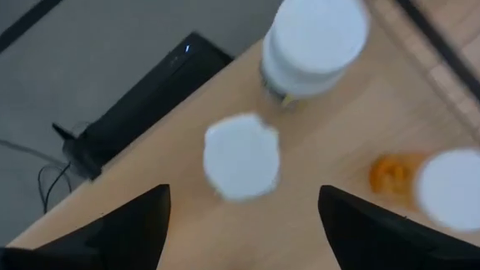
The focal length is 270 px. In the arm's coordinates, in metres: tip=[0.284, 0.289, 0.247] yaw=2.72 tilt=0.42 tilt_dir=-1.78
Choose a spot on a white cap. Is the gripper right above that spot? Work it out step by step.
White cap: at (452, 180)
Going straight down, the gripper lands at: (250, 193)
Error right in the image ≈ 0.110 m
Error up in the image ≈ 0.006 m
Image right, in the arm's axes = (cos(yaw), sin(yaw)) = (cos(2.72), sin(2.72)) = (-0.912, 0.409)
Image up, in the arm's axes = (-sin(yaw), cos(yaw)) = (-0.409, -0.912)
Move = error right × image right + error up × image up = 0.110 × (-0.912, 0.409) + 0.006 × (-0.409, -0.912) = (-0.103, 0.040) m
Goal = tip + move = (0.284, 0.289) + (-0.103, 0.040) = (0.181, 0.329) m
Distance to move = √((-0.103)² + 0.040²) = 0.110 m
Lined up (within 0.02 m)? 0.110 ≥ 0.02, so no
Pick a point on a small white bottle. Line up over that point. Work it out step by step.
Small white bottle: at (315, 38)
Going straight down, the gripper lands at: (250, 193)
Error right in the image ≈ 0.031 m
Error up in the image ≈ 0.073 m
Image right, in the arm's axes = (cos(yaw), sin(yaw)) = (cos(2.72), sin(2.72)) = (-0.912, 0.409)
Image up, in the arm's axes = (-sin(yaw), cos(yaw)) = (-0.409, -0.912)
Move = error right × image right + error up × image up = 0.031 × (-0.912, 0.409) + 0.073 × (-0.409, -0.912) = (-0.058, -0.054) m
Goal = tip + move = (0.284, 0.289) + (-0.058, -0.054) = (0.226, 0.235) m
Distance to move = √((-0.058)² + (-0.054)²) = 0.079 m
Lined up to begin with (within 0.02 m)? 0.079 ≥ 0.02, so no
